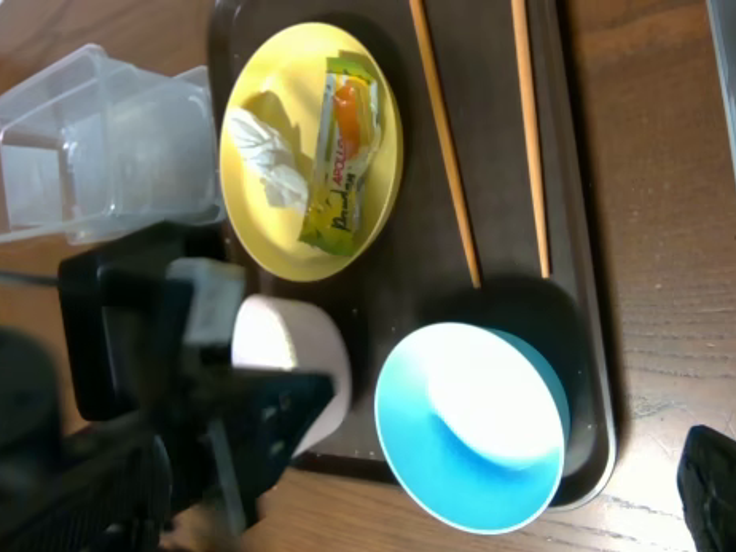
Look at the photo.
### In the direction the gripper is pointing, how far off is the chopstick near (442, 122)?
26.6cm

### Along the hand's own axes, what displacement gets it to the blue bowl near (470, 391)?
3.5cm right / 12.8cm down / 20.1cm forward

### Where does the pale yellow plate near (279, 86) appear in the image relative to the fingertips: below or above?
above

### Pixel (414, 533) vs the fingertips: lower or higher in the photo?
lower

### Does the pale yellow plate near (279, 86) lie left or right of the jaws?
left

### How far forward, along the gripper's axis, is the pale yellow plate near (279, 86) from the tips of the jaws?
35.5cm

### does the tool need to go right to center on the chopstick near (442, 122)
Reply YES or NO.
YES

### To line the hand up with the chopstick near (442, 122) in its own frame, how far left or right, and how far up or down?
1.6cm right / 2.9cm up

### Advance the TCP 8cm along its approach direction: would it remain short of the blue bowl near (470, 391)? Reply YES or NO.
YES

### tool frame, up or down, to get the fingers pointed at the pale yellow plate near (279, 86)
up

